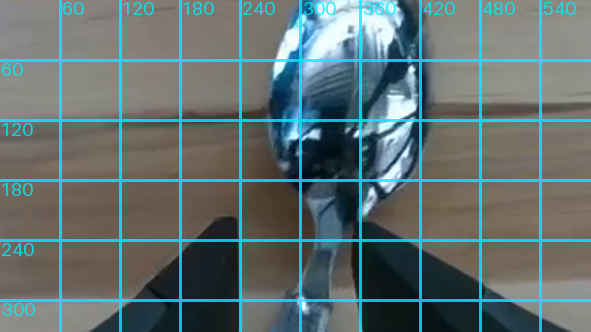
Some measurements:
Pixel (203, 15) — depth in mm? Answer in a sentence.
The depth is 109 mm.
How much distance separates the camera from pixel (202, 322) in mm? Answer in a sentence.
Pixel (202, 322) sits about 64 mm away.
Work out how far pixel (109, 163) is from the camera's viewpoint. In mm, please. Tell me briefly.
Close to 114 mm.
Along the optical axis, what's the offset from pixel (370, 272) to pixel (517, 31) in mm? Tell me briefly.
Roughly 25 mm.
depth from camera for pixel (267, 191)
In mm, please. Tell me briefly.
Maybe 121 mm.
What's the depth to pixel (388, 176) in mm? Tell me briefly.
About 104 mm.
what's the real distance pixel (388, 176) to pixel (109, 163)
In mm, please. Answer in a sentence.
I get 58 mm.
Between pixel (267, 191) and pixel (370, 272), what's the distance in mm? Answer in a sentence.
My estimate is 35 mm.
